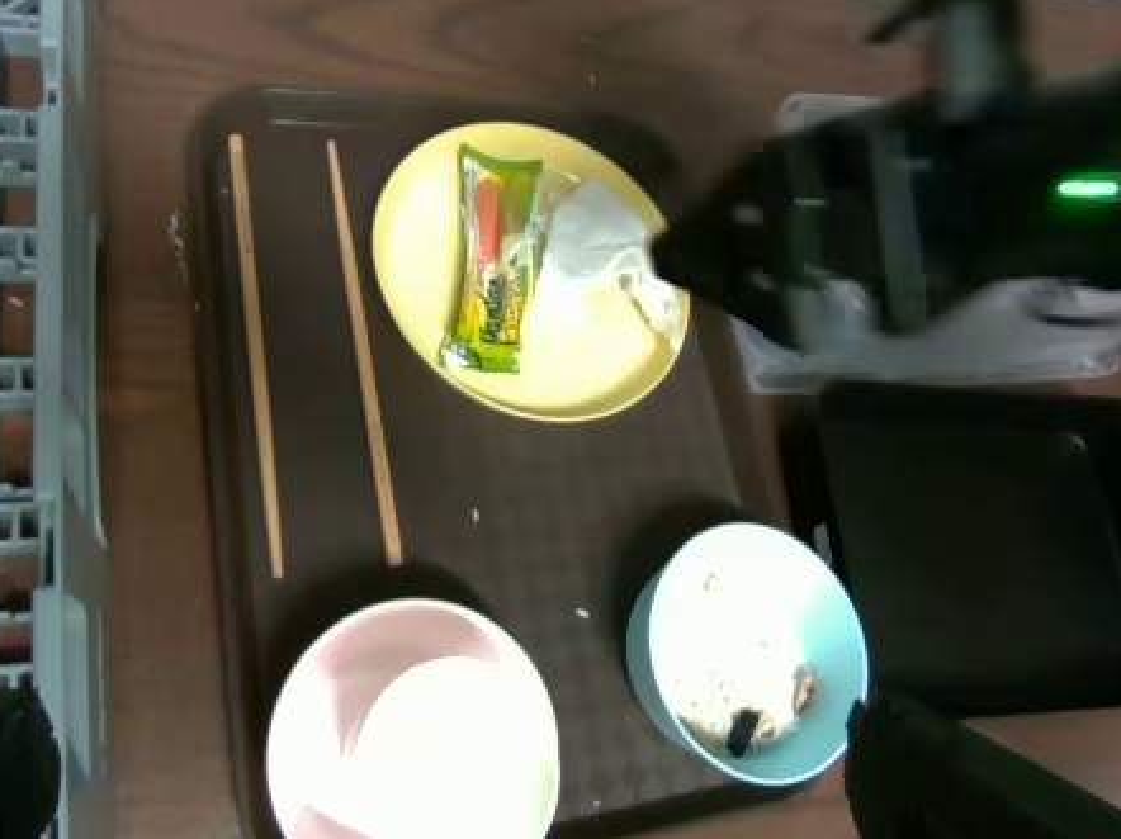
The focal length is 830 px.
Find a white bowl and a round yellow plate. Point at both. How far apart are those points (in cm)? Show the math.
White bowl: pixel (363, 665), depth ≈ 34.7 cm
Round yellow plate: pixel (599, 358), depth ≈ 46.0 cm
Offset across the image ≈ 18.6 cm
Depth offset = 46.0 − 34.7 = 11.3 cm
Distance = √(offset across the image² + depth offset²) = √(18.6² + 11.3²) = 21.8 cm
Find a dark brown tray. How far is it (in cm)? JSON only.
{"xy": [549, 508], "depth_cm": 42.6}
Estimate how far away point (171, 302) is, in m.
0.409
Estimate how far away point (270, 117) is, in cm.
45.4
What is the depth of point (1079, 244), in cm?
22.1
